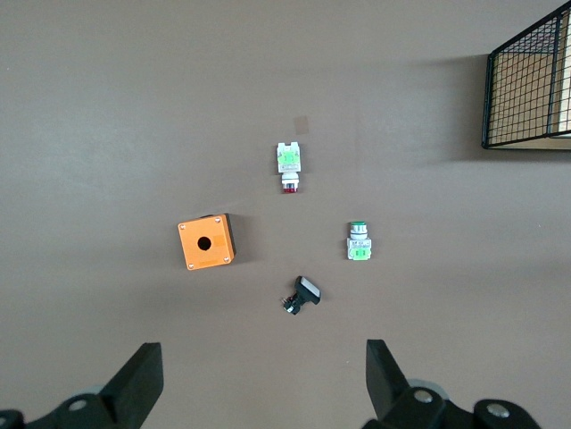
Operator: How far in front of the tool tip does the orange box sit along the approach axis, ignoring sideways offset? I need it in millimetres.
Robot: 391 millimetres
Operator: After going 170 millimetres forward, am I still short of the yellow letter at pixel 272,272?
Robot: Yellow letter not visible
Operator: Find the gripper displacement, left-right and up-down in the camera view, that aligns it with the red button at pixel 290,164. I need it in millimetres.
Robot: 13 millimetres to the right and 114 millimetres up
